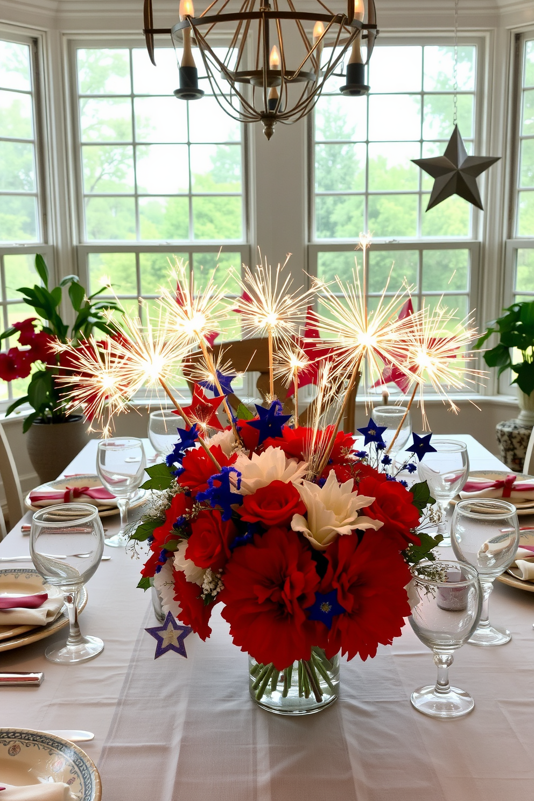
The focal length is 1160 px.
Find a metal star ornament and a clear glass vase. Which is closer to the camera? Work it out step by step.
Metal star ornament: pixel (455, 172), depth ≈ 342.5 cm
Clear glass vase: pixel (295, 684), depth ≈ 146.7 cm
Comparison: 146.7 < 342.5
Closer: clear glass vase
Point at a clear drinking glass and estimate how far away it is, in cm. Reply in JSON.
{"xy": [70, 570], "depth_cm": 154.0}
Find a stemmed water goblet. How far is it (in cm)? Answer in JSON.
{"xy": [443, 628], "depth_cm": 139.9}
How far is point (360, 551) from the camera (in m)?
1.347
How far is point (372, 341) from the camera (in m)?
1.364
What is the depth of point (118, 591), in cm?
175.9
